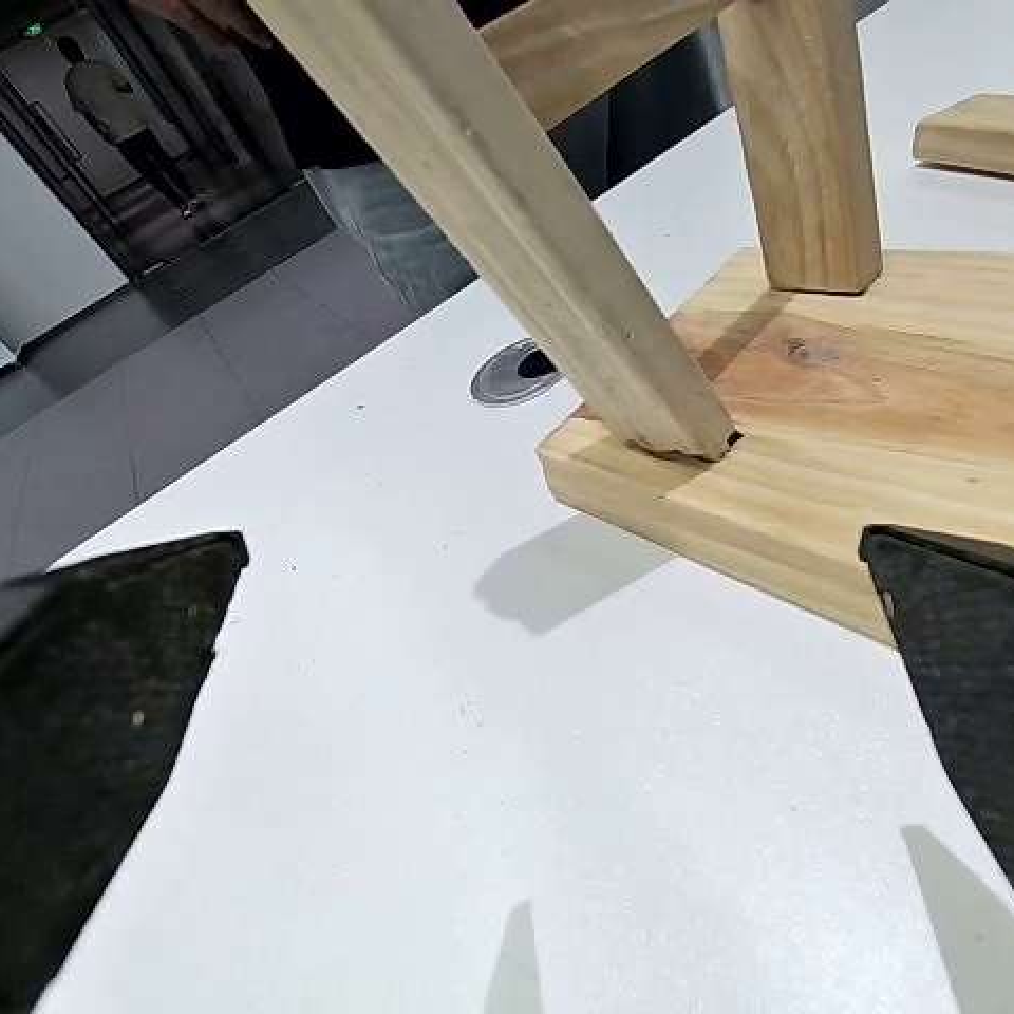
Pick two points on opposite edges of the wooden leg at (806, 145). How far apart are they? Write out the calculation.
Actual size ≈ 3.8 cm
Edges: (747, 152), (867, 139)
Size in pixels = sqrt((867 - 747)^2 + (152 - 139)^2) = 121 px
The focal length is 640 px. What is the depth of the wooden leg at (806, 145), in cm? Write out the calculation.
Depth = focal length * actual size / size in pixels = 640 * 3.8 / 121 = 20.1 cm
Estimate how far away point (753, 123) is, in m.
0.213
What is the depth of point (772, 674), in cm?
16.8
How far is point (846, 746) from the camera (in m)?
0.149
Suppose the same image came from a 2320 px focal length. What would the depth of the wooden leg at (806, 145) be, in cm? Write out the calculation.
Depth = focal length * actual size / size in pixels = 2320 * 3.8 / 121 = 72.9 cm
